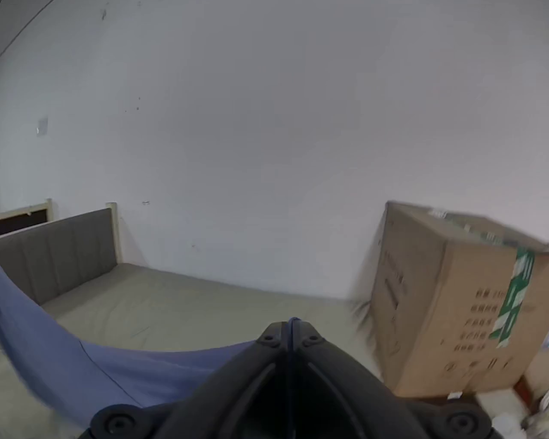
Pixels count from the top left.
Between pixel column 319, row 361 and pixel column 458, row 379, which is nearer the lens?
pixel column 319, row 361
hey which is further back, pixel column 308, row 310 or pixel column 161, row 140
pixel column 161, row 140
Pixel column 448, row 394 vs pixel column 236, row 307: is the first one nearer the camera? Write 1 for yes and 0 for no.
1
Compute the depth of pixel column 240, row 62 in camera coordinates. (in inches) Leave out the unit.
40.9
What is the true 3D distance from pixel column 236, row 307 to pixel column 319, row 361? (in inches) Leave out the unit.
40.8
